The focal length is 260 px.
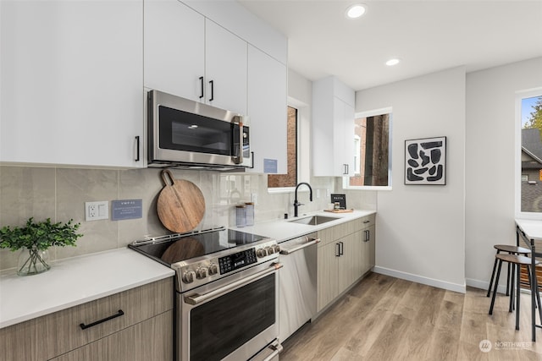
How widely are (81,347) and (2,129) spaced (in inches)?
34.9

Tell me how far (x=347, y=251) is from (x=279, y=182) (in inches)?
43.4

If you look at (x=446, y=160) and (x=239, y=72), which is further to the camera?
(x=446, y=160)

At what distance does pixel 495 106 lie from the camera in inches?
122

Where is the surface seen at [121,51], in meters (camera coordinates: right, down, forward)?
(-0.76, -0.66, 1.33)

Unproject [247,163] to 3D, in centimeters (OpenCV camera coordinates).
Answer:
(-17, -12, 192)

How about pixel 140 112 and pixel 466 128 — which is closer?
pixel 140 112

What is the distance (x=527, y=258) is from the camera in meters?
2.45

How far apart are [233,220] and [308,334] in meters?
1.18

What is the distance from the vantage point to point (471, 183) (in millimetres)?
3248

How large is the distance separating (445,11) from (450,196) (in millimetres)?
2022

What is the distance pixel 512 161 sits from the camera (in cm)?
301

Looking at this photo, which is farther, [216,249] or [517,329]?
[517,329]

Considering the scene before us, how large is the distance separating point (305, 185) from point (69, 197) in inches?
98.3

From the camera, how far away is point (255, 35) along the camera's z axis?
2104 mm

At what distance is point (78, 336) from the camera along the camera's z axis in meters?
0.98

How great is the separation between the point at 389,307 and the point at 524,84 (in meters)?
2.90

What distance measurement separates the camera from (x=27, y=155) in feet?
3.49

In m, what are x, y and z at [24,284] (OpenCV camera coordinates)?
(-1.03, 0.44, 1.09)

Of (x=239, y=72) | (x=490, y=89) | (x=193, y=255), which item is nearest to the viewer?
(x=193, y=255)

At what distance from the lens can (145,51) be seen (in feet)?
4.70

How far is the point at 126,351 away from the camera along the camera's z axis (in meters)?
1.11

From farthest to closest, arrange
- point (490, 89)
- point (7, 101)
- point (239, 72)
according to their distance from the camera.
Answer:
point (490, 89), point (239, 72), point (7, 101)
